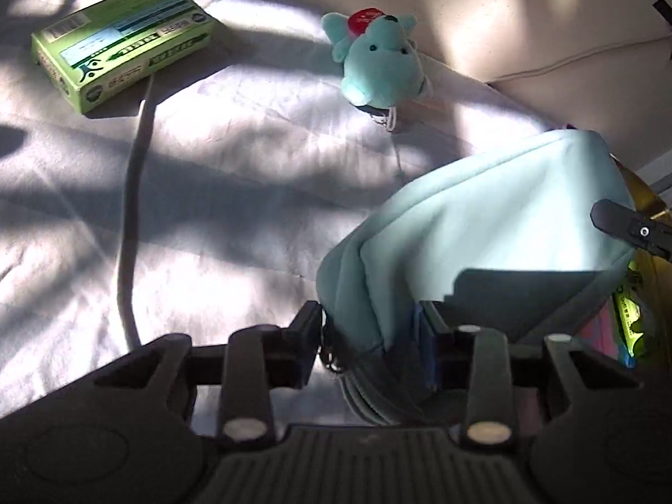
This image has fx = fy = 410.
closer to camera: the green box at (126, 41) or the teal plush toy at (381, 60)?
The green box.
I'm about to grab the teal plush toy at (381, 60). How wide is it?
~7.0 centimeters.
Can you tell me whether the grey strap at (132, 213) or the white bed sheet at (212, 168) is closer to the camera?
The grey strap.
